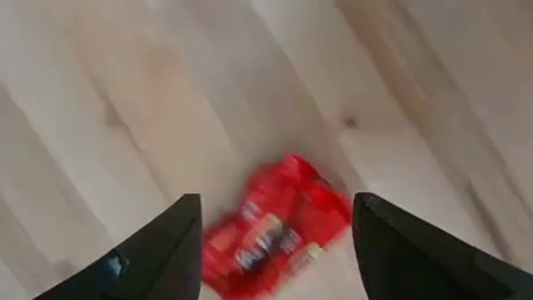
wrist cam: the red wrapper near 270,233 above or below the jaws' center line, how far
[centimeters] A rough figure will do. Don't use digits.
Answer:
Down: six centimetres.
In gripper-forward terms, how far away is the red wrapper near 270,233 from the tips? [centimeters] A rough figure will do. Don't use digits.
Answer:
Nine centimetres.
